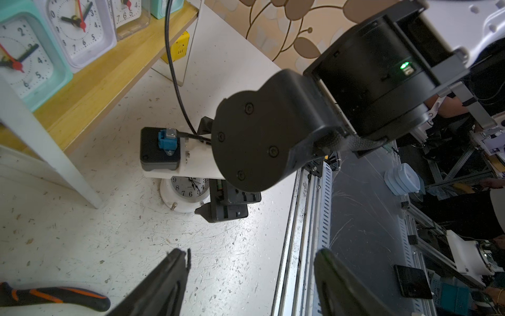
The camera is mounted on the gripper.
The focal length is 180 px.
Operator: Alignment to the clock near (79, 20), two components please: lateral and vertical. Answer in centimetres.
Robot: 15 centimeters left / 12 centimeters up.
Operator: Calculate the tool-frame translation, excluding approach, that aligns the gripper with the orange-and-black handle near (62, 294). Answer in centimetres.
Robot: 22 centimeters left / 13 centimeters down.
Operator: Moving forward 6 centimeters along where it's aimed, does the hand stay short of the clock near (79, 20)?
Robot: Yes.
